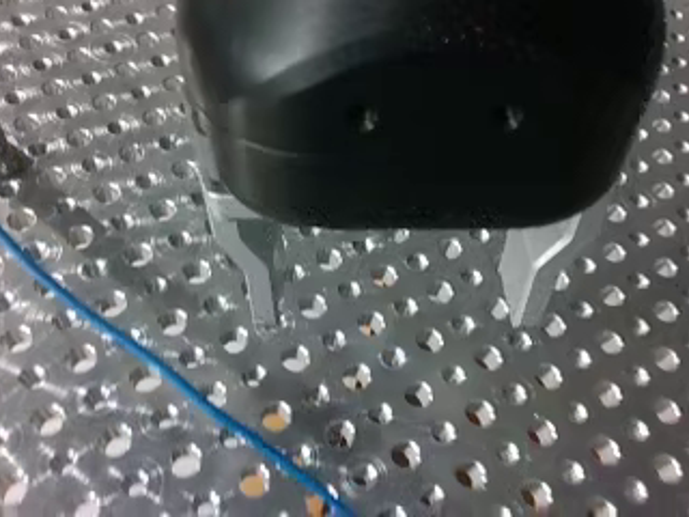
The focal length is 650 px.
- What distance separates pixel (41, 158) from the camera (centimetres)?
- 23.4 centimetres
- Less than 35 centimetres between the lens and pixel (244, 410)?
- Yep
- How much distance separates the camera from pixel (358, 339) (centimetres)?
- 21.1 centimetres
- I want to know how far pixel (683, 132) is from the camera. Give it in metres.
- 0.291 metres
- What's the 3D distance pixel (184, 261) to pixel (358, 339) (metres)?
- 0.064 metres
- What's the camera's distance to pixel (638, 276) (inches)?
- 9.5 inches
